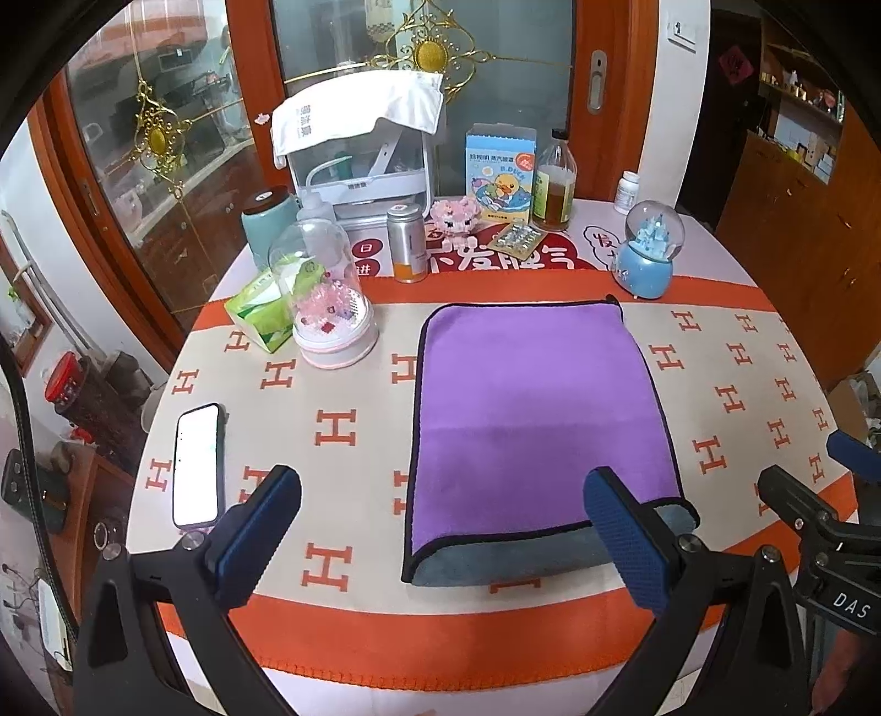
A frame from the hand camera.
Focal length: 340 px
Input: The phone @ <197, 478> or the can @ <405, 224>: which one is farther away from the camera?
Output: The can.
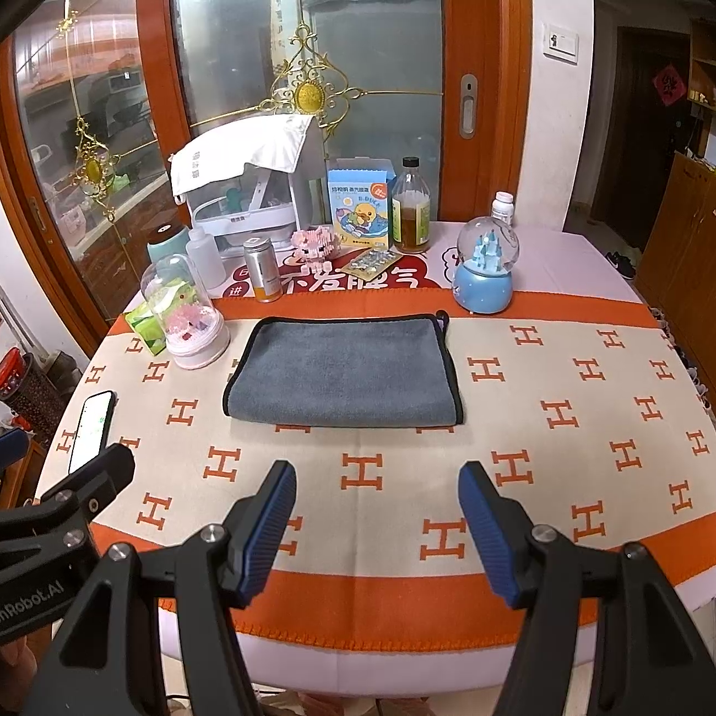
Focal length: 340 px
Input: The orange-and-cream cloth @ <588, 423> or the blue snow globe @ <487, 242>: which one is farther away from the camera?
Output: The blue snow globe.
